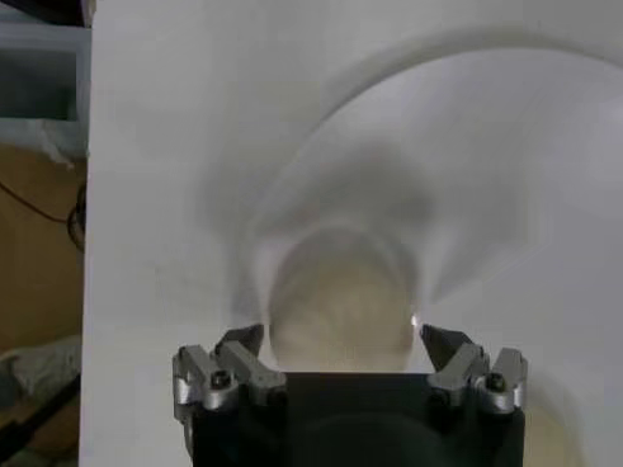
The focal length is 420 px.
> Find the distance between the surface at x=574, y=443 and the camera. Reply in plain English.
Looks like 0.248 m.
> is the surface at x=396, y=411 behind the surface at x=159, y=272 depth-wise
no
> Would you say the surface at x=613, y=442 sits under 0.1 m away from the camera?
no
